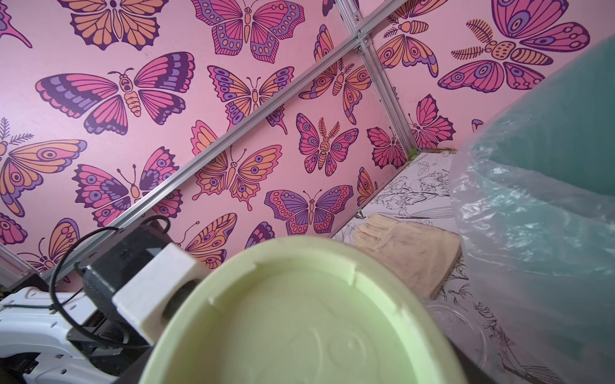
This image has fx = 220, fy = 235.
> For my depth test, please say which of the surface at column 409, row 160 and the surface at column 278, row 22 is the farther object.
The surface at column 409, row 160
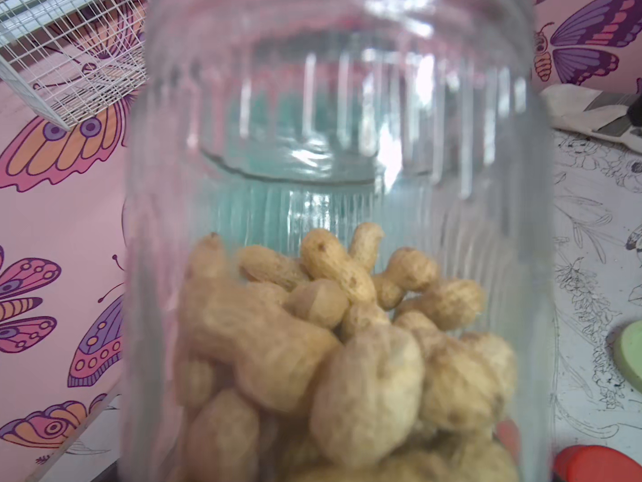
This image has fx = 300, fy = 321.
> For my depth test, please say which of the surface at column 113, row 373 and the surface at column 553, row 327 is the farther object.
The surface at column 113, row 373
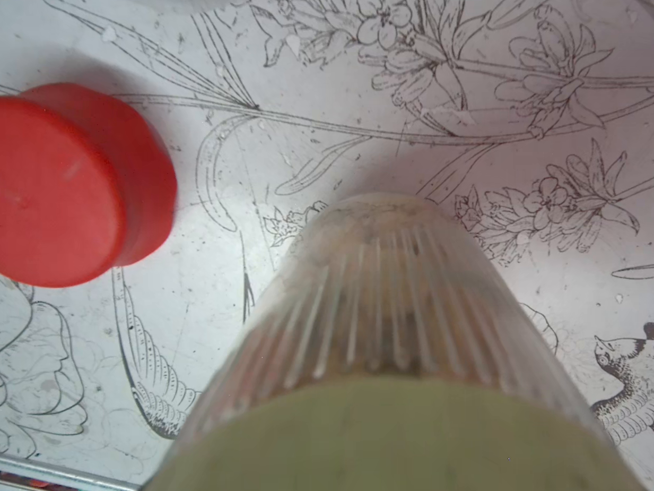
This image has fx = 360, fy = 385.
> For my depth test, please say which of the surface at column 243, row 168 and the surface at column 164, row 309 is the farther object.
The surface at column 164, row 309
